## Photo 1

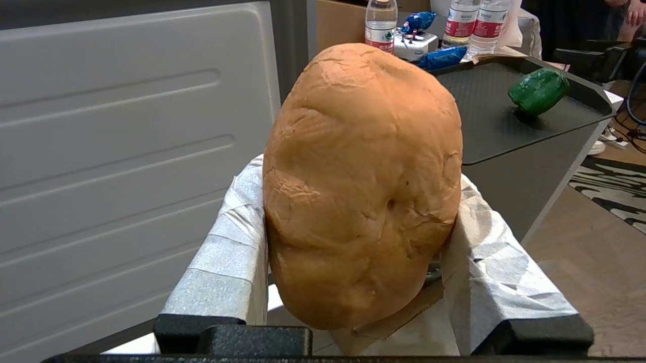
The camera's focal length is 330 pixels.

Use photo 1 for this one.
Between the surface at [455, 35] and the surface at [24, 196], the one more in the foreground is the surface at [24, 196].
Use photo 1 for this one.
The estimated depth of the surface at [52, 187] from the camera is 23 centimetres.
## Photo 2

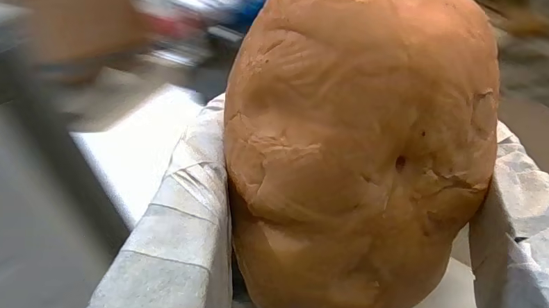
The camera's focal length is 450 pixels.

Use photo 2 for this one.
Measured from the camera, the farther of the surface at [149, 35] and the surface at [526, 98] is the surface at [526, 98].
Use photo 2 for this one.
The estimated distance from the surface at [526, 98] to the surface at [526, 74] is 18 centimetres.
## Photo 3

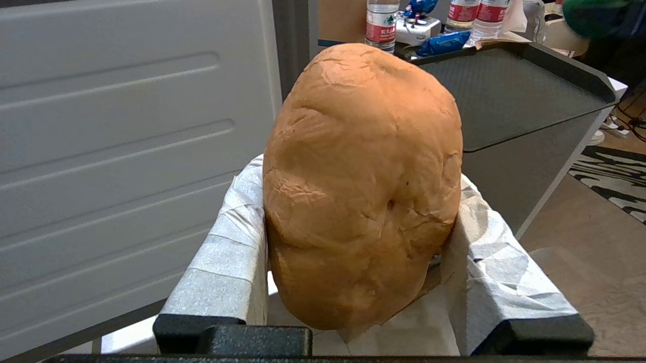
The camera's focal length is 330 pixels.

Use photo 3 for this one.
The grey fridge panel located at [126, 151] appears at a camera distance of 24 centimetres.
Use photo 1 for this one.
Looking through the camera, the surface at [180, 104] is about 22 centimetres away.
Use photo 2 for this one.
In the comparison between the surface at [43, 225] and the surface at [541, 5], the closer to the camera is the surface at [43, 225].
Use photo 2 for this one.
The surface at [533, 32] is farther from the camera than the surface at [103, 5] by 145 centimetres.
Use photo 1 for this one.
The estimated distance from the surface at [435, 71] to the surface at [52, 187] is 74 centimetres.
